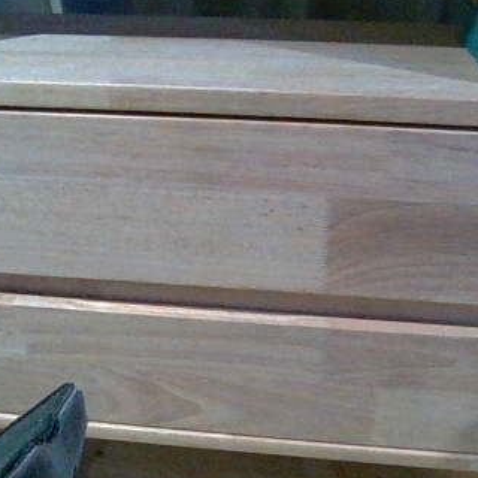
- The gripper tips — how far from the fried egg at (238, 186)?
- not in frame
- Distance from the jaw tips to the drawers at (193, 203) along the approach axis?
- 31.6 centimetres
